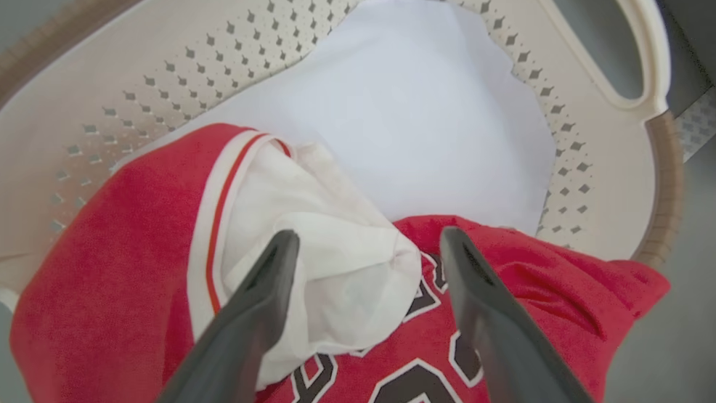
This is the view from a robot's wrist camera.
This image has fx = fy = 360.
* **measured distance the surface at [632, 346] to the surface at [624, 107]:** 27 centimetres
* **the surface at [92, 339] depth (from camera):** 14 centimetres
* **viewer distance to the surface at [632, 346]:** 33 centimetres
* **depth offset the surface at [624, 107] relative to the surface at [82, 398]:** 5 centimetres
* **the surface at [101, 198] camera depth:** 18 centimetres
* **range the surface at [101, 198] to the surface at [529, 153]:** 26 centimetres
